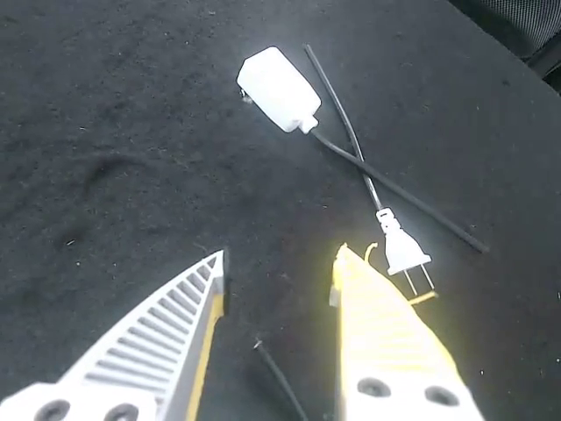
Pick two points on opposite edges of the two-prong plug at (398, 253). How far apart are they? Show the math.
Physical size ≈ 2.3 cm
Edge pixels: (388, 263), (415, 240)
Size in pixels = √((415 - 388)² + (263 - 240)²) = 35 px
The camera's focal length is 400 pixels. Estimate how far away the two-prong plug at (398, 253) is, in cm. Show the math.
Depth = focal length · physical size / size in pixels = 400 · 2.3 / 35 = 26.3 cm
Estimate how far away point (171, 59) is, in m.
0.266
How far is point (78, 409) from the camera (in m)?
0.068
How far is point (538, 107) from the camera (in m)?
0.356
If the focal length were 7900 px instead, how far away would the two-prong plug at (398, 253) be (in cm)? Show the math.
Depth = focal length · physical size / size in pixels = 7900 · 2.3 / 35 = 519.1 cm
